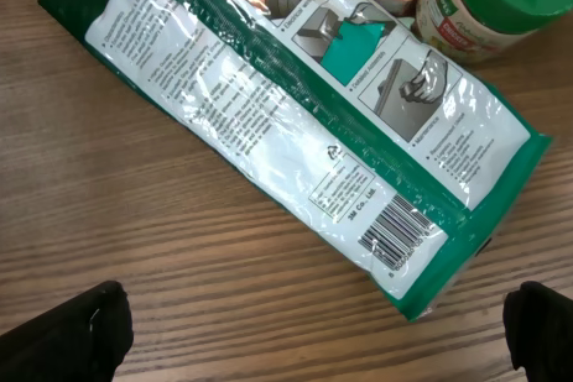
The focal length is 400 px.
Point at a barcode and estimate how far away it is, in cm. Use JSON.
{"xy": [392, 237], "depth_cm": 23.1}
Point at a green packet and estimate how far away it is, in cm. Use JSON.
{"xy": [385, 145], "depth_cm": 22.4}
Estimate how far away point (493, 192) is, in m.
0.238
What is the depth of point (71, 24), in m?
0.227
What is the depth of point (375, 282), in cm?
23.6
